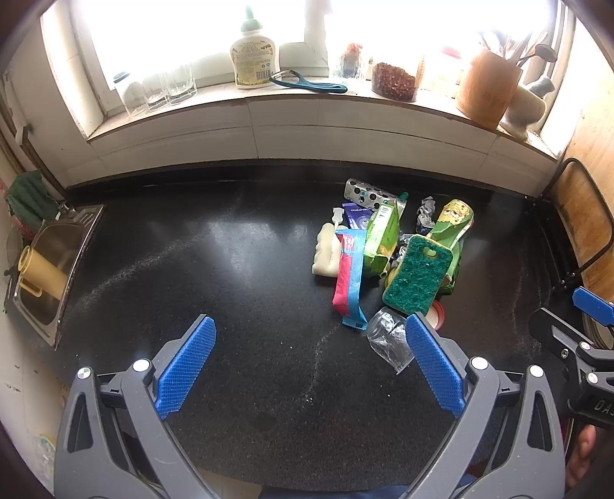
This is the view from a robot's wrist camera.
distance camera the surface at (193, 118)
(Unit: millimetres) Just the number.
340
how far apart the surface at (376, 298) and the surface at (324, 180)
(Unit: millimetres) Just the number.
242
How much distance separates the camera from the surface at (324, 180) in millimetres? Just the number.
439
Where along the depth axis is the surface at (490, 328), counting from the camera in millimetres? Just the number.
285
From where this photo was taken, how far away is the surface at (376, 298) in millimetres? Just the number.
324
Can you tell if the surface at (150, 91) is more than 170 mm away from the camera? Return a boolean.
True
Where along the depth axis is the surface at (177, 73), counting from the camera in millimetres? Just the number.
311
What's the distance between the surface at (490, 328) and the surface at (479, 237) in millimetres? Just the number.
180
